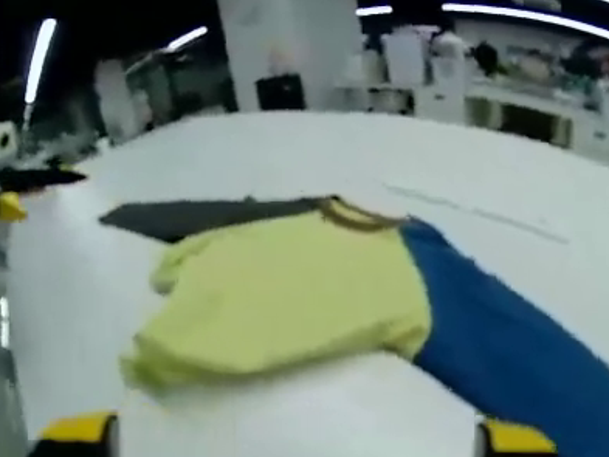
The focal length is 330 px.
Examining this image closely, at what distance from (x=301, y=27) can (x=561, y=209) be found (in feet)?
8.873

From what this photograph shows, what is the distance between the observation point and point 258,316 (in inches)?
10.20

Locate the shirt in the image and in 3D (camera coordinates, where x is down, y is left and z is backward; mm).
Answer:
(292, 288), at (57, 11, -300)

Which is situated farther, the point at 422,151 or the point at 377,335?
the point at 422,151

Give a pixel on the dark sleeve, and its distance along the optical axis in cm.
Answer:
(199,214), 50.8 cm

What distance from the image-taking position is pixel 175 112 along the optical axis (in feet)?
17.961

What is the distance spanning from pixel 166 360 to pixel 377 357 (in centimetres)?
16.1

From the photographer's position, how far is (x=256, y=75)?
2.867 metres

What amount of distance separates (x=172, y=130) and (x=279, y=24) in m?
1.641

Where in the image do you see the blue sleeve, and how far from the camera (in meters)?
(553, 381), 0.175 meters

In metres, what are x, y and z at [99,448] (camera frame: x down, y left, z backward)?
(0.064, 0.062, -0.066)

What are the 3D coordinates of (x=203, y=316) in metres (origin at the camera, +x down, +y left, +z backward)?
(0.069, 0.080, -0.243)

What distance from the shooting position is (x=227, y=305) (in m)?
0.266

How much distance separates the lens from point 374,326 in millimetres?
238

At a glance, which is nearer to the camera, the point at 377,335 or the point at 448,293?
the point at 377,335

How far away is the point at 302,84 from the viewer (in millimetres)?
2633

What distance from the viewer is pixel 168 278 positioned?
0.348 meters

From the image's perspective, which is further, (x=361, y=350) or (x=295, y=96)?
(x=295, y=96)

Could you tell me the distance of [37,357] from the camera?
255 millimetres

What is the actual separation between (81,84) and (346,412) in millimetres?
6164
